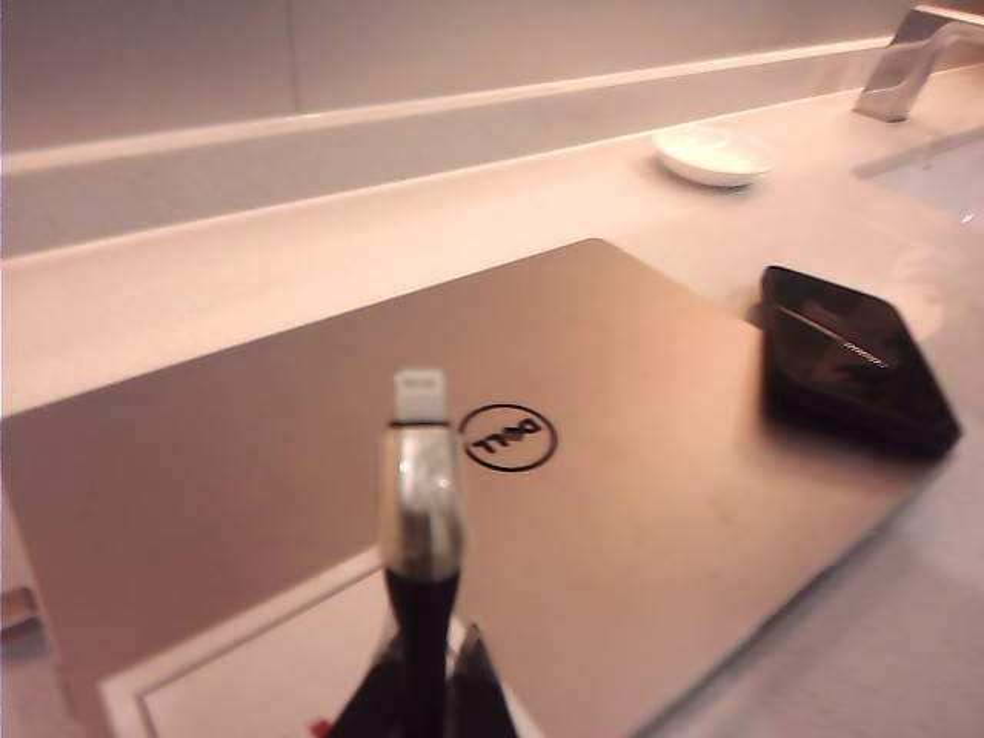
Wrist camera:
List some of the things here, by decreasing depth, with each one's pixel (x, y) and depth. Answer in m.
1. metal faucet: [907, 62]; 0.729 m
2. white sink: [946, 174]; 0.681 m
3. white soap dish: [698, 154]; 0.608 m
4. black smartphone: [837, 357]; 0.339 m
5. silver laptop: [635, 512]; 0.256 m

